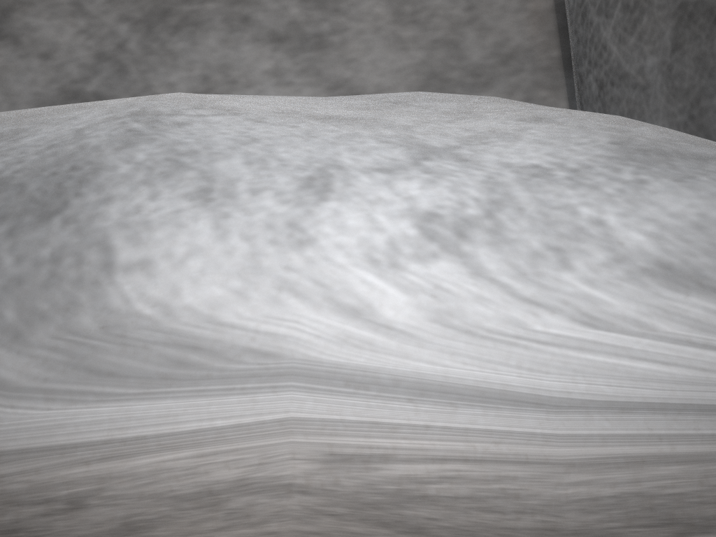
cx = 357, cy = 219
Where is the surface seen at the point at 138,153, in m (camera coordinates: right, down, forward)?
(-0.07, -0.02, 0.19)

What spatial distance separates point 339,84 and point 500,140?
24 cm

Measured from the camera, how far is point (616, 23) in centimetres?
36

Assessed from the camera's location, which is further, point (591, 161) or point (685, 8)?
point (685, 8)

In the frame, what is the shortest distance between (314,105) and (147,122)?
0.09 meters

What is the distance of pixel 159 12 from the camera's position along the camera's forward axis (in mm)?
442

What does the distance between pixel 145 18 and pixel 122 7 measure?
19mm

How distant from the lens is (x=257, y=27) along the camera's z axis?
440mm

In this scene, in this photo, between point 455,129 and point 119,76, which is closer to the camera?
point 455,129

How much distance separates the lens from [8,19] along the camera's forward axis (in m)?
0.45

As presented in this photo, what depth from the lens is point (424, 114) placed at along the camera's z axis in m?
0.27

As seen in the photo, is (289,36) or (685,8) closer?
(685,8)

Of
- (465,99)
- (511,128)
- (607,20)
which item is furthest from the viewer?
(607,20)

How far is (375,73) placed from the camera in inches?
17.2

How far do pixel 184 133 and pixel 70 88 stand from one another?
29 centimetres

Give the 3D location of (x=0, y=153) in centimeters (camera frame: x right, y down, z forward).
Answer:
(-12, -2, 20)

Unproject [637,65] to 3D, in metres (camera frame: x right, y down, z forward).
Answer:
(0.16, -0.09, 0.36)

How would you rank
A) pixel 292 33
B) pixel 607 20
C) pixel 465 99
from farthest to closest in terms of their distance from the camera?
pixel 292 33 → pixel 607 20 → pixel 465 99

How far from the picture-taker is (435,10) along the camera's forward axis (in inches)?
17.1

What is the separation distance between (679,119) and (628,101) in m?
0.04

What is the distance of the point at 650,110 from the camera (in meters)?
0.35

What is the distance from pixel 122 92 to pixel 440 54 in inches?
9.0

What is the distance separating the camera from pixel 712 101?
32cm
